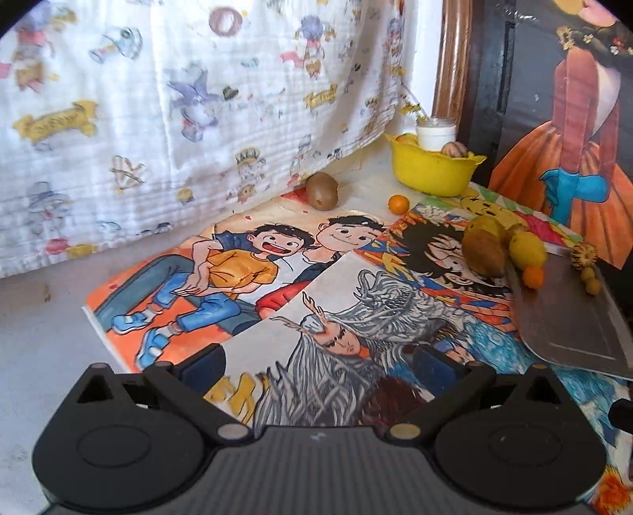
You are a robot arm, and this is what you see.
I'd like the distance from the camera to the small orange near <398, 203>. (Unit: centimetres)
It's 44.6 cm away.
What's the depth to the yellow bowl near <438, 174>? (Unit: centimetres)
Its depth is about 49.8 cm.
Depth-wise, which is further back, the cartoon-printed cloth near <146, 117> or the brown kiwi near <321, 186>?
Looks like the brown kiwi.
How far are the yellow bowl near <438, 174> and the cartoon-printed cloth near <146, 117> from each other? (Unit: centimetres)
Around 48.7 cm, point to point.
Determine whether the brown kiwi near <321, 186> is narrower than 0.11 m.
Yes
